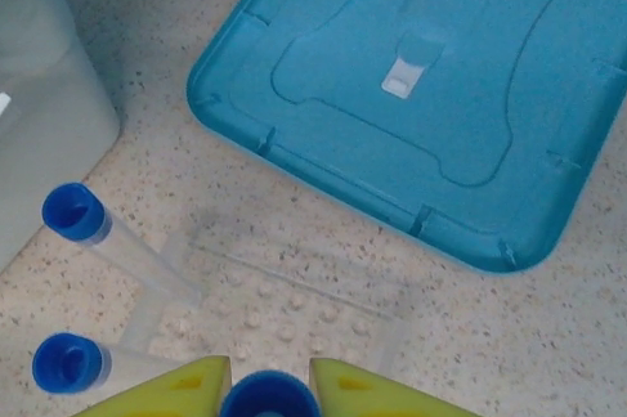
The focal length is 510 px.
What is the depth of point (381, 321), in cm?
28.5
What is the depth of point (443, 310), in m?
0.284
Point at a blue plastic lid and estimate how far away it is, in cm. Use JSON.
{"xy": [75, 214], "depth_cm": 14.8}
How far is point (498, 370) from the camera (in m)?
0.272
